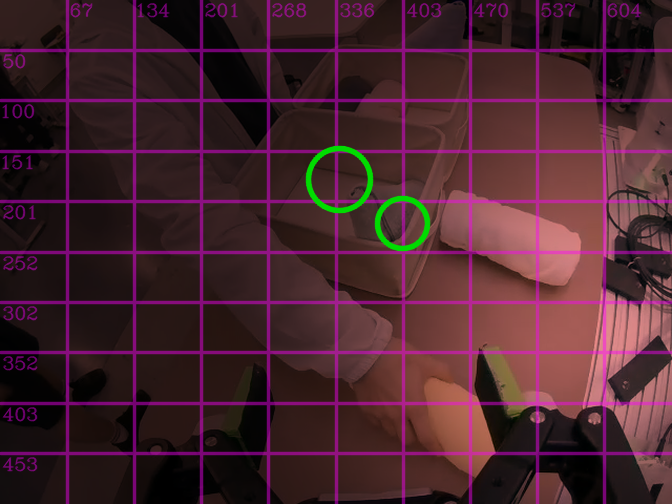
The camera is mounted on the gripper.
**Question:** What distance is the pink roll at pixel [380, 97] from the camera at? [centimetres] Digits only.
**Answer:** 68.2

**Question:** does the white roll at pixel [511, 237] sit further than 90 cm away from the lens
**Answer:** No

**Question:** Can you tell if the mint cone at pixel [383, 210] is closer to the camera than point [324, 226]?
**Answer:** Yes

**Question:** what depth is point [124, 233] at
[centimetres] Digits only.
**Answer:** 204.3

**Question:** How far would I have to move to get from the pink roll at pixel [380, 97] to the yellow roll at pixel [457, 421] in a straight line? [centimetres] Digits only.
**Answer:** 57.6

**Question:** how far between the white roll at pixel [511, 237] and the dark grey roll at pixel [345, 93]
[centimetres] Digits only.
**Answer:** 43.9

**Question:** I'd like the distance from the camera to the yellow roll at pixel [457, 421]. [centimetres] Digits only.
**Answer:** 37.9

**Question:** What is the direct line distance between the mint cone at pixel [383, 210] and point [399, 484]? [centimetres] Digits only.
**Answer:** 34.8

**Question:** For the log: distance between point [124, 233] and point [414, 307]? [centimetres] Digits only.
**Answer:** 205.2

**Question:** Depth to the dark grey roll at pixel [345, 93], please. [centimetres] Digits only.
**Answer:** 71.6

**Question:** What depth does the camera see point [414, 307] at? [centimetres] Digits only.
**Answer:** 53.7

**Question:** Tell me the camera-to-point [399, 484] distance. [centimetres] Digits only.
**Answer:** 41.3

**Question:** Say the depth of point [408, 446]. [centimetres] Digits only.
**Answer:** 43.7

